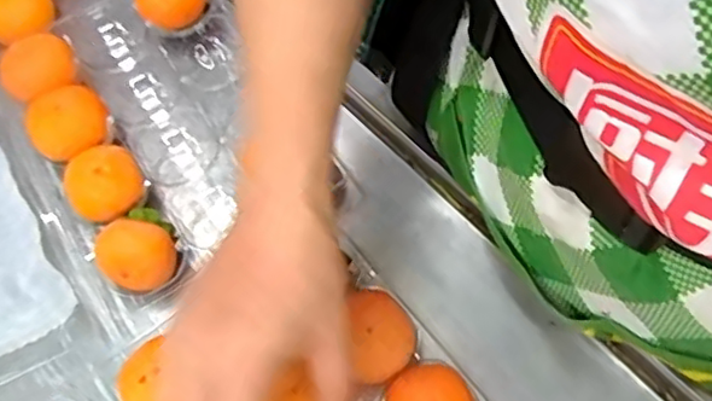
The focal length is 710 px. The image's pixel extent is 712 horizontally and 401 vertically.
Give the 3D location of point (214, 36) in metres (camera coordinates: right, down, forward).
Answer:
(-0.103, -0.119, 0.516)

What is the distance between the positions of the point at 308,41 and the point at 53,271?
0.754ft

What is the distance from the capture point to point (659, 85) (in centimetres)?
19.2

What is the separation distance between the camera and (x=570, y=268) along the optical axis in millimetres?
333

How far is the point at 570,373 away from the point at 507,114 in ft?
0.611

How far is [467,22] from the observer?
0.359 m

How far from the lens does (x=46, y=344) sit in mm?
426

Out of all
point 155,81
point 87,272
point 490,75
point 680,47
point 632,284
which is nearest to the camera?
point 680,47

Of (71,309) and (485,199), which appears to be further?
(71,309)

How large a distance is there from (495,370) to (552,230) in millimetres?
147

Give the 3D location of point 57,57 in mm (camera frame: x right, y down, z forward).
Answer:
(-209, -100, 498)

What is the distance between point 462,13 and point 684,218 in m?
0.180

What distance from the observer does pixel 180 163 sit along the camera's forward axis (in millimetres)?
498

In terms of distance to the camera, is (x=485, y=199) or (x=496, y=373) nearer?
(x=485, y=199)

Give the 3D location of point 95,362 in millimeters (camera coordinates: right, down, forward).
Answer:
(-161, 100, 441)

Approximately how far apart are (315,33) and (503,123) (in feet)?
0.320

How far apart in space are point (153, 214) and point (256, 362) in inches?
6.88

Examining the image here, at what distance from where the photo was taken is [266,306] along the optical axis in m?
0.307

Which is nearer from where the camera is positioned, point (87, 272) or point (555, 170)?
point (555, 170)

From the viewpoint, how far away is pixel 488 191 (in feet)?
1.185

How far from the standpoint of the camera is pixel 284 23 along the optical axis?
0.318 meters

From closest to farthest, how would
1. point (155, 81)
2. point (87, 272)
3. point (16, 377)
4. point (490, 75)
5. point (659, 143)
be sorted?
point (659, 143) → point (490, 75) → point (16, 377) → point (87, 272) → point (155, 81)

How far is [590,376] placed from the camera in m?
0.432
